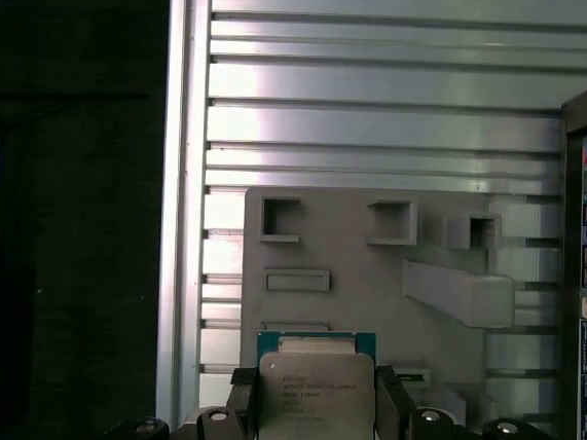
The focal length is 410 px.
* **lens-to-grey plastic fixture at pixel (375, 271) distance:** 36.1 cm
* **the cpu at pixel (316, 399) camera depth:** 14.8 cm
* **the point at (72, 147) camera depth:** 120.2 cm
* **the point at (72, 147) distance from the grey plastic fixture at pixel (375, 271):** 114.3 cm
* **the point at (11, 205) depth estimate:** 119.5 cm
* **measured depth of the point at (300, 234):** 36.1 cm
